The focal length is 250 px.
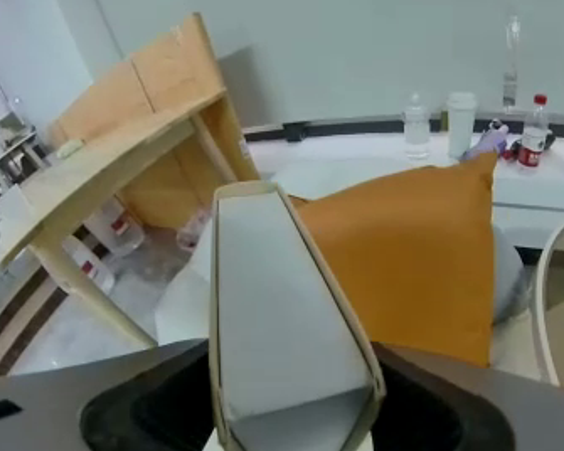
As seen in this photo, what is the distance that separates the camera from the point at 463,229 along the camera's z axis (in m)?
0.297

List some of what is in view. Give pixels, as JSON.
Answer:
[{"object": "book", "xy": [275, 295]}]

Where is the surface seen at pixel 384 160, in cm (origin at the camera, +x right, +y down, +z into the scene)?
(23.6, -14.9, 54.7)

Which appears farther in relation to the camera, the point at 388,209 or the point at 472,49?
the point at 472,49

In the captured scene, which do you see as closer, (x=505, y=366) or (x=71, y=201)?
(x=505, y=366)

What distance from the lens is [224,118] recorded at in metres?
0.849

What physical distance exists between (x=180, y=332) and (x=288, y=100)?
0.895m

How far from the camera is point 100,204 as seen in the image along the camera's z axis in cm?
54.4

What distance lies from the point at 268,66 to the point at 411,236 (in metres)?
0.877

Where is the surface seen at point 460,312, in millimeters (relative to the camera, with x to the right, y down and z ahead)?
(264, 131, 319)

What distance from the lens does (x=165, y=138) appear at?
2.249 ft

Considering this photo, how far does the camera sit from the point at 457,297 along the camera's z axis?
1.039 feet

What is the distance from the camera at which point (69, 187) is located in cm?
45.0

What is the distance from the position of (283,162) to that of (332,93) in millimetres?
336

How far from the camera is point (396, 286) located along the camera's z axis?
0.351 metres

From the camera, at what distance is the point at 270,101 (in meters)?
0.996

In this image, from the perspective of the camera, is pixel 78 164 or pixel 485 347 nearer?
pixel 485 347

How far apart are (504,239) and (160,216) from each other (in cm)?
169.8
